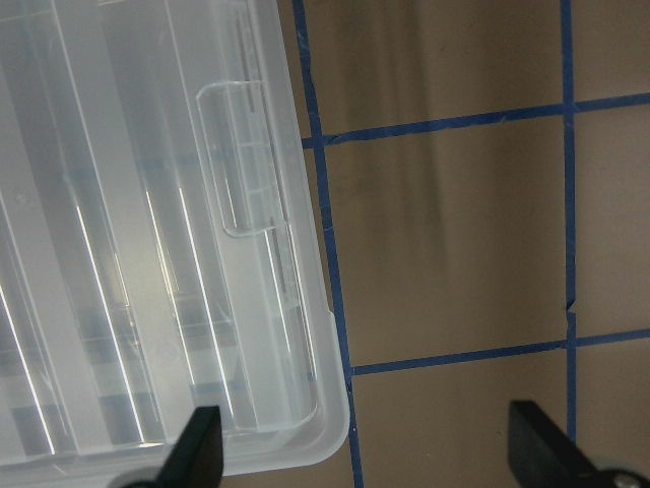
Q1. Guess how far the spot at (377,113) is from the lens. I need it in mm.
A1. 440 millimetres

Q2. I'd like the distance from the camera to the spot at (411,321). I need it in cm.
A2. 48.8 centimetres

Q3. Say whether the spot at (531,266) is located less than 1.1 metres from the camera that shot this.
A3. yep

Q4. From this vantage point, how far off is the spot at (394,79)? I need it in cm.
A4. 43.4 centimetres

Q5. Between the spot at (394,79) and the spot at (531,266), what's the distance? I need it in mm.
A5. 230 millimetres

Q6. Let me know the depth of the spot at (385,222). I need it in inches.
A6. 18.3 inches

